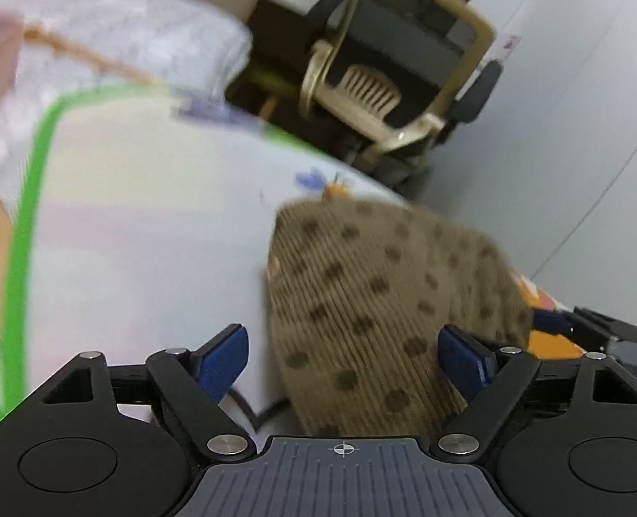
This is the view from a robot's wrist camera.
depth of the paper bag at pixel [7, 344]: Not in this picture
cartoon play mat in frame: YES
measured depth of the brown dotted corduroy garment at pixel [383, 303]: 146 millimetres
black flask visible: NO
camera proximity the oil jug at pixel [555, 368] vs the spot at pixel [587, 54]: Not in this picture
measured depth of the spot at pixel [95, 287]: 174 millimetres
